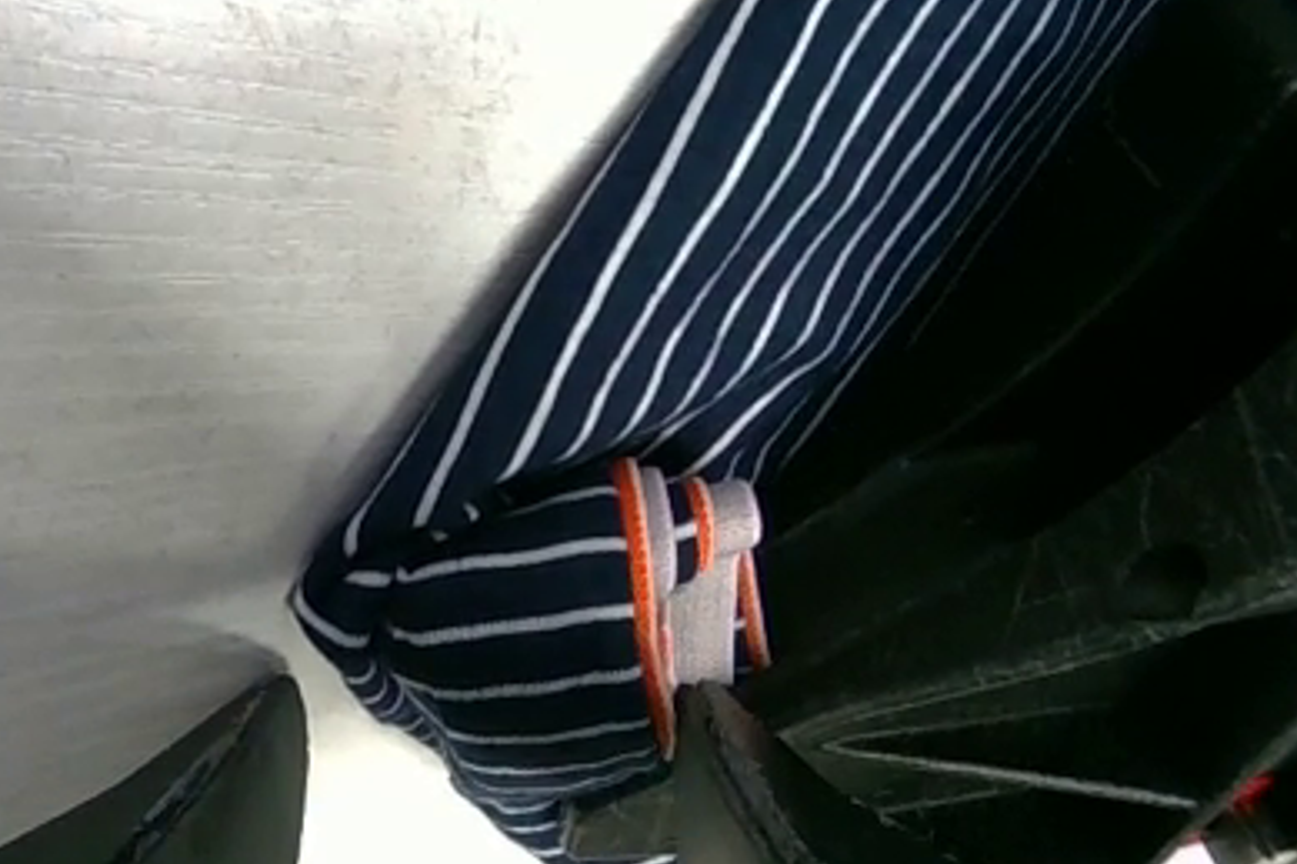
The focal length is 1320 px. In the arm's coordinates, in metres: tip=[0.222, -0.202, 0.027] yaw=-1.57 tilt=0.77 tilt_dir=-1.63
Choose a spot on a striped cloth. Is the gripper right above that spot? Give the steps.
Striped cloth: at (898, 45)
Going straight down, the gripper lands at: (489, 703)
Gap right in the image ≈ 0.066 m
Gap up in the image ≈ 0.052 m
Image right, in the arm's axes = (cos(yaw), sin(yaw)) = (cos(-1.57), sin(-1.57)) = (0.001, -1.000)
Image up, in the arm's axes = (-sin(yaw), cos(yaw)) = (1.000, 0.001)
Move = gap right * image right + gap up * image up = 0.066 * (0.001, -1.000) + 0.052 * (1.000, 0.001) = (0.052, -0.066) m
Goal = tip + move = (0.222, -0.202) + (0.052, -0.066) = (0.274, -0.268) m
Length of the move = sqrt(0.052^2 + (-0.066)^2) = 0.084 m
Lined up (within 0.02 m)? 0.084 >= 0.02, so no
